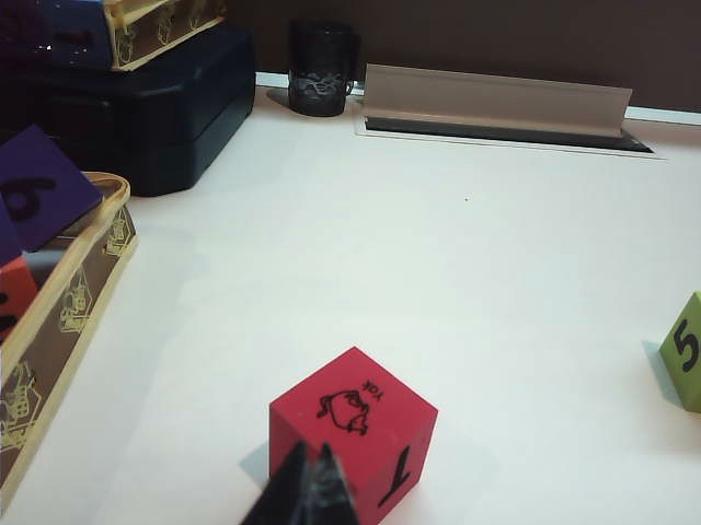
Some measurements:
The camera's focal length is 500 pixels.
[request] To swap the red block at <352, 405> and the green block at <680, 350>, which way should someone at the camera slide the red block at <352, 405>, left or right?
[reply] Right
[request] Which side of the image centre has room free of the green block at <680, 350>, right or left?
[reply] Left
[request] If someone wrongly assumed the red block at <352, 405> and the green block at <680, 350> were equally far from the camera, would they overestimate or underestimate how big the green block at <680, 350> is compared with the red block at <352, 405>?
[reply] Underestimate
